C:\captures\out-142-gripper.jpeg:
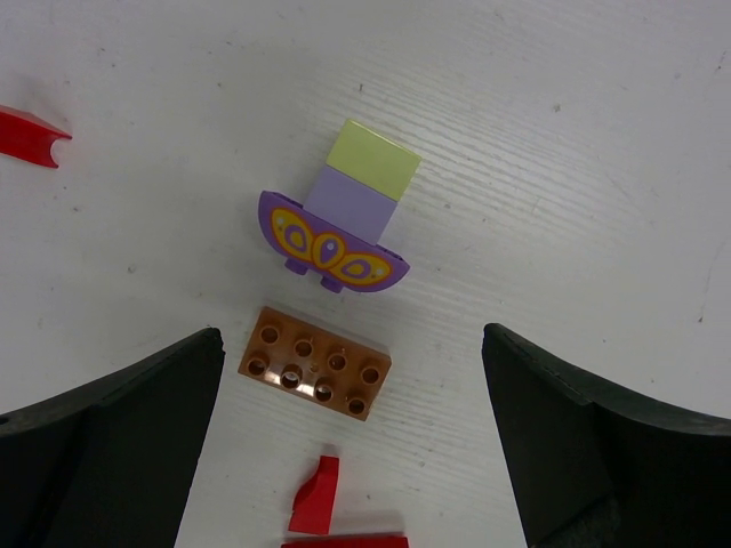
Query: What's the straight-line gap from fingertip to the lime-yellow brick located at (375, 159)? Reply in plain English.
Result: Roughly 67 mm.
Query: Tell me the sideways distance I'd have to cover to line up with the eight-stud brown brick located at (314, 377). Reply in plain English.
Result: 19 mm left, approximately.
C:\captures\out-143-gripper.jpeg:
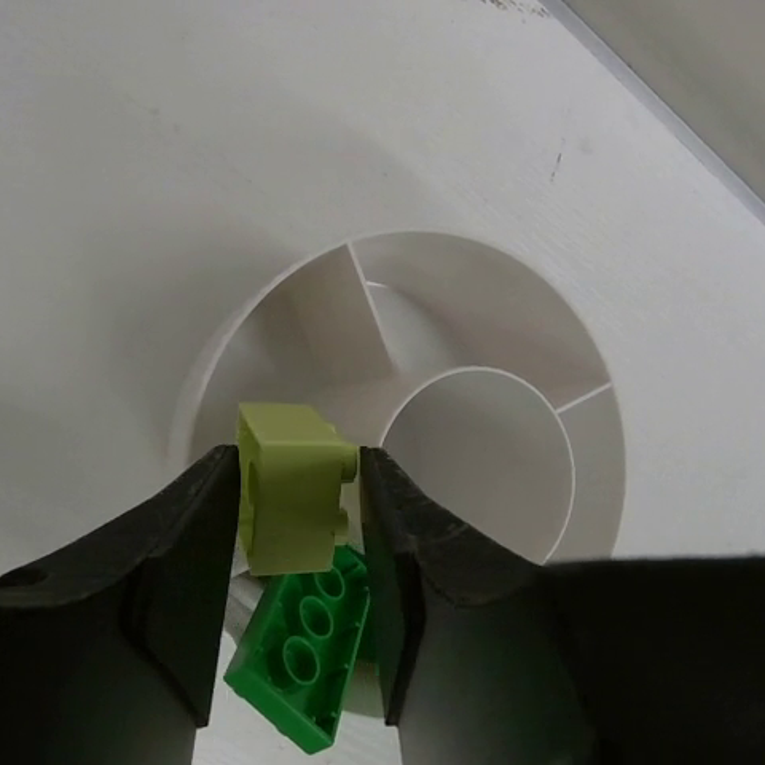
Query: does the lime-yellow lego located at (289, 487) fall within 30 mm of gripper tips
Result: yes
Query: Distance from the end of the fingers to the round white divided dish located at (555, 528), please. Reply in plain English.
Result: My estimate: 80 mm.
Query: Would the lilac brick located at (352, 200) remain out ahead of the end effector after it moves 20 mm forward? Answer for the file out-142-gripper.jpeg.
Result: yes
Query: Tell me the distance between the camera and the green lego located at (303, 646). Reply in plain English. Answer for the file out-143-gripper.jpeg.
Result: The camera is 170 mm from the green lego located at (303, 646).
